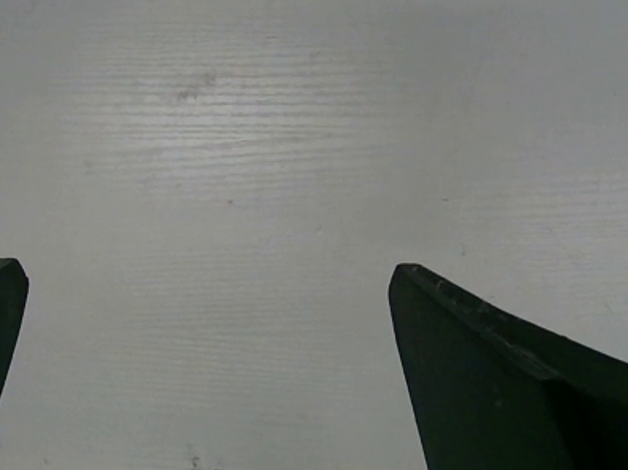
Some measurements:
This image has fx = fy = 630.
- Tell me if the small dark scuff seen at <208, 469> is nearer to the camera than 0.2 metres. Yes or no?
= no
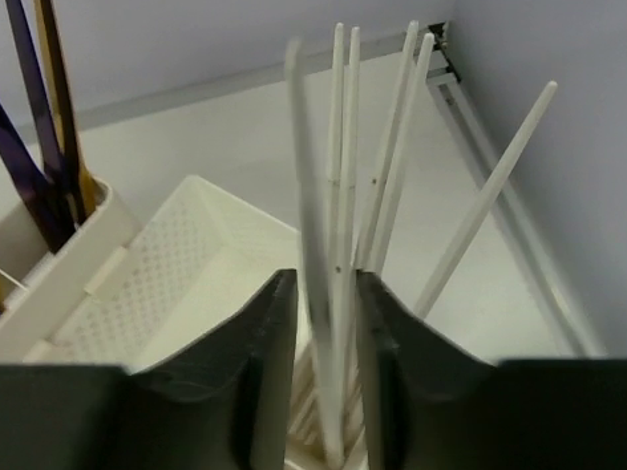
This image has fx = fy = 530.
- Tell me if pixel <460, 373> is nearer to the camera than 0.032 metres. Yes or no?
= no
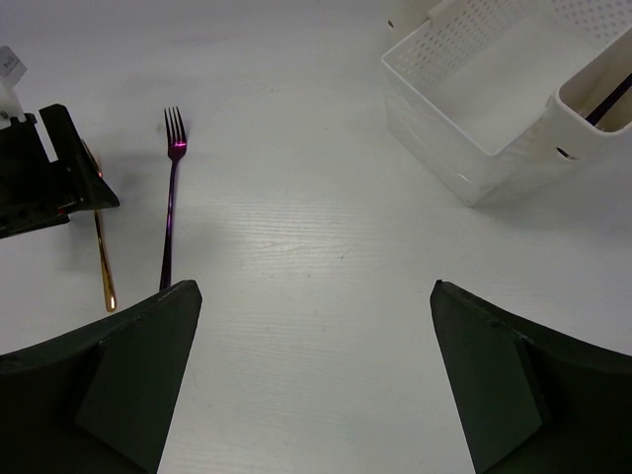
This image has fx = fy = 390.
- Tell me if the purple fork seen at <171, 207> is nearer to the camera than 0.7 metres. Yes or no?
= yes
